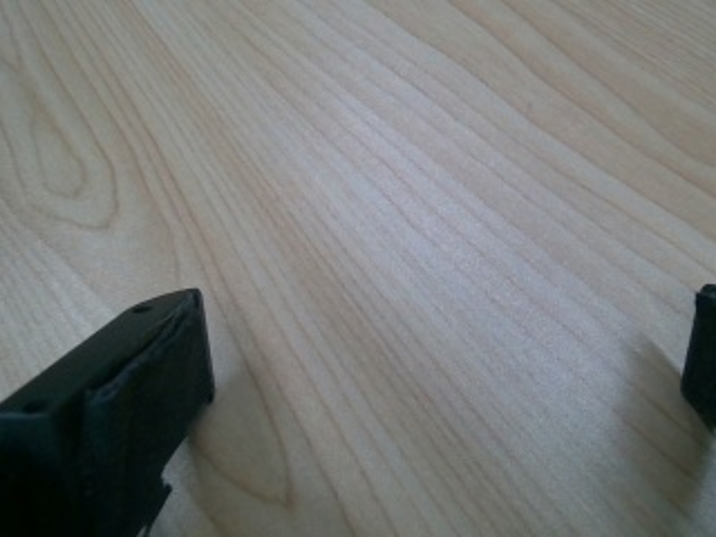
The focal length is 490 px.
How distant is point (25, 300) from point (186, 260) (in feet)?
0.113

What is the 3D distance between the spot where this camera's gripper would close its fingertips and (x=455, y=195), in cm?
2.5

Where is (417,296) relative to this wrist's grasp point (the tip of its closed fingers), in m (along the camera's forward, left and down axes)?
(-0.006, 0.006, 0.000)

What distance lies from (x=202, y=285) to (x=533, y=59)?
0.357 ft

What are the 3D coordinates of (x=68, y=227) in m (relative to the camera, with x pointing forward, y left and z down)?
(0.119, 0.067, -0.010)

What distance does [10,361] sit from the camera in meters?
0.105

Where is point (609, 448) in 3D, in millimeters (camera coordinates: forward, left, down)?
(88, -48, 34)

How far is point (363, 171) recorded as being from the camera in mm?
121

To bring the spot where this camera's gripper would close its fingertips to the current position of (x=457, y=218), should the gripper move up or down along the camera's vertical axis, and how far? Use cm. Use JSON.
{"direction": "up", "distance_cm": 1.8}

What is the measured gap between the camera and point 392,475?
0.293ft

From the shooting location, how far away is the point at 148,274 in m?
0.112

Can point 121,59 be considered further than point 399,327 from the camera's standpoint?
Yes

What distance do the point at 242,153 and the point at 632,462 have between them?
111mm

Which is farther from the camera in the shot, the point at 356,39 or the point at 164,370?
the point at 356,39

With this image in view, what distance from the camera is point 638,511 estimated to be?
0.272 ft

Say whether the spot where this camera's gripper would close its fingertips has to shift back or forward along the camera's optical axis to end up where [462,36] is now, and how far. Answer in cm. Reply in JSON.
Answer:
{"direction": "forward", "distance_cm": 3.0}

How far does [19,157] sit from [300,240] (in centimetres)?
7.7

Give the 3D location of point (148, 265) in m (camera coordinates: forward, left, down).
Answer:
(0.113, 0.046, -0.001)

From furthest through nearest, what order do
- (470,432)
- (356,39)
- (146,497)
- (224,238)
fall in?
(356,39) > (224,238) > (470,432) > (146,497)

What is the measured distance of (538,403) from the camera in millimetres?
93

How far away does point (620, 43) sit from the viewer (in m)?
0.136

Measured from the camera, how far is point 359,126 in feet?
0.419

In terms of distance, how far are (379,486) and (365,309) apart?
0.035 metres

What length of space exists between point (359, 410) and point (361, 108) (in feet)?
0.258

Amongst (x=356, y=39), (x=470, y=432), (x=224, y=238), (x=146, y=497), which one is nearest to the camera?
(x=146, y=497)

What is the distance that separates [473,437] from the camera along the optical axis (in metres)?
0.091

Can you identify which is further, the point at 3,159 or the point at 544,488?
the point at 3,159
